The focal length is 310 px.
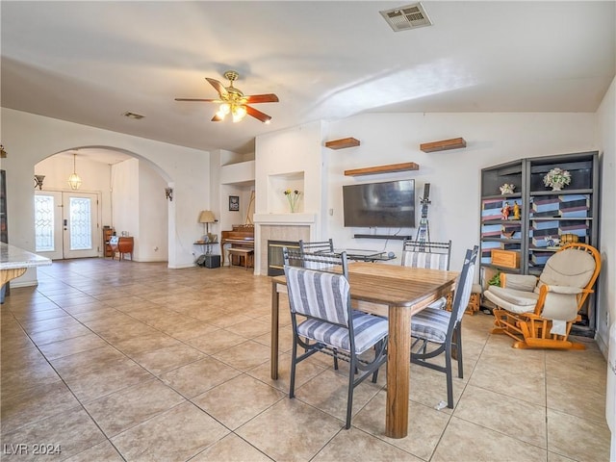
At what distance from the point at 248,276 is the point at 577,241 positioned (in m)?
5.31

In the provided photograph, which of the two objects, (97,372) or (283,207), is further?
(283,207)

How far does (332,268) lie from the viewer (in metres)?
2.71

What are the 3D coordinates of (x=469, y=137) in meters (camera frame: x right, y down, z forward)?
(2.31, -1.35, 4.41)

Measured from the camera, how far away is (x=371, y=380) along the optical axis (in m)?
2.30

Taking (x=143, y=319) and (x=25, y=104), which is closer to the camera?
(x=143, y=319)

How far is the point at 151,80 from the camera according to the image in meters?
3.85

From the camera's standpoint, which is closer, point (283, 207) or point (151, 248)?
point (283, 207)

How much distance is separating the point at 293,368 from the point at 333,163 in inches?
172

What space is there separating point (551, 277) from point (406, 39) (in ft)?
9.16

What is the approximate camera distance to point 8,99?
4.65 m

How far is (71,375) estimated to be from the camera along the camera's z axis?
2320 millimetres

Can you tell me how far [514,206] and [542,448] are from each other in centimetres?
298

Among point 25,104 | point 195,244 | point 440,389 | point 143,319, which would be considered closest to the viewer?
point 440,389

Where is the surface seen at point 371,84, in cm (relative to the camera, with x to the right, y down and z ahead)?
(78, -182, 380)

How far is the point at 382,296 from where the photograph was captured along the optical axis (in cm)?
179

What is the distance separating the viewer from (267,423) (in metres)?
1.80

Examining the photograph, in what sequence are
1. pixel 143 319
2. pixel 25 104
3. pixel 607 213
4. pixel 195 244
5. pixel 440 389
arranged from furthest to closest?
pixel 195 244 → pixel 25 104 → pixel 143 319 → pixel 607 213 → pixel 440 389

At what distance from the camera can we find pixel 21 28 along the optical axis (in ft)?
9.23

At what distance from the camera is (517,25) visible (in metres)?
2.31

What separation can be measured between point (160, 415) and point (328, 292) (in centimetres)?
128

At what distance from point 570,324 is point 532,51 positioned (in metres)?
2.44

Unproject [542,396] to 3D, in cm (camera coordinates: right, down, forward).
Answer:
(160, 113, 210)
